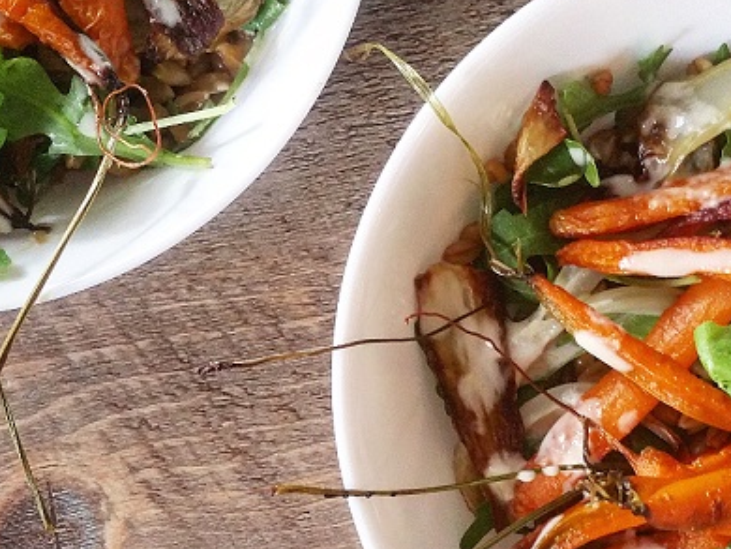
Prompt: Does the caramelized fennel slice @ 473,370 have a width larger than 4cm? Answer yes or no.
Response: no

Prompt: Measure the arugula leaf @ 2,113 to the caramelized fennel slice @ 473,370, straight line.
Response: It comes to 13.8cm.

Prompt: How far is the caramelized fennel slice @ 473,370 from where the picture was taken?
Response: 46.4cm from the camera.

